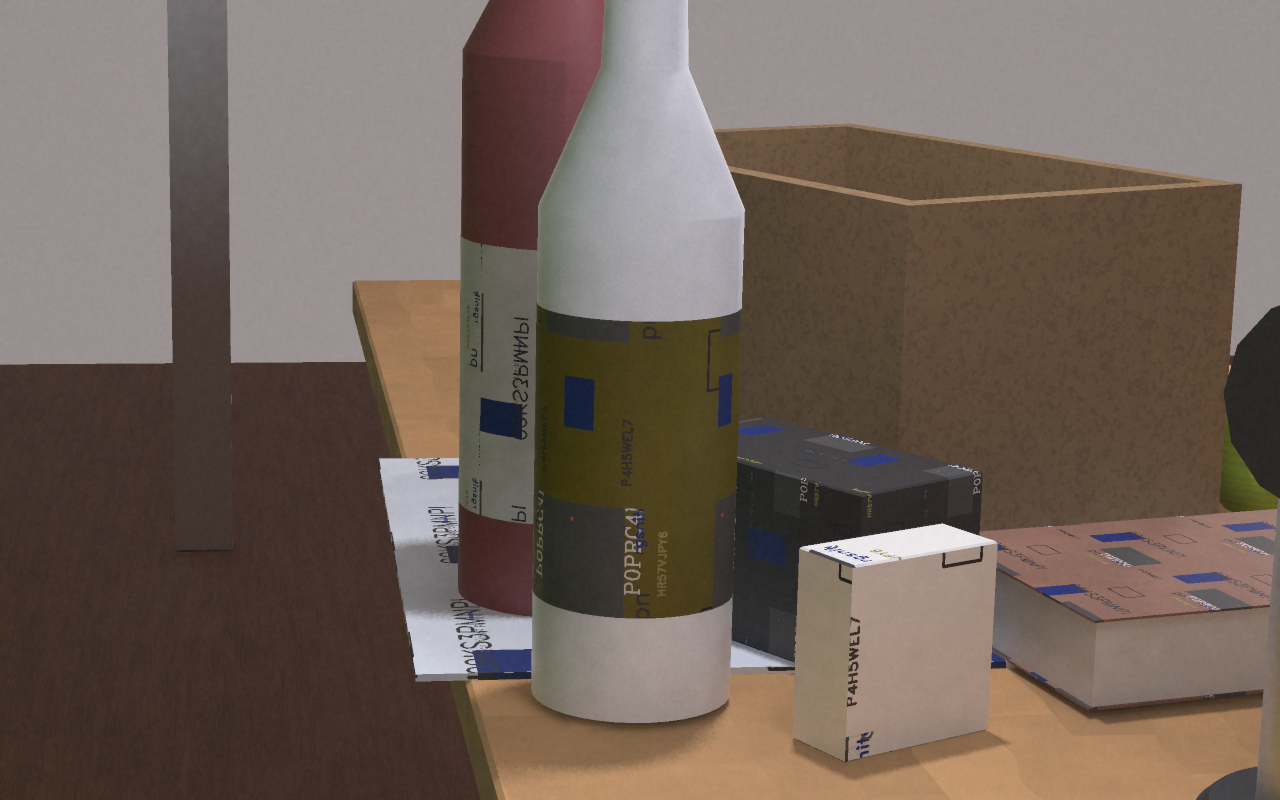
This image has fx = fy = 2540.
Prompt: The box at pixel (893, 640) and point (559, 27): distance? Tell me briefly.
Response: It's about 0.288 m.

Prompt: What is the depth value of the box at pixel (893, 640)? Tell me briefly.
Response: It's roughly 0.907 m from the lens.

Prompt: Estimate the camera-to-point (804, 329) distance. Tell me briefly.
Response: 1.152 m.

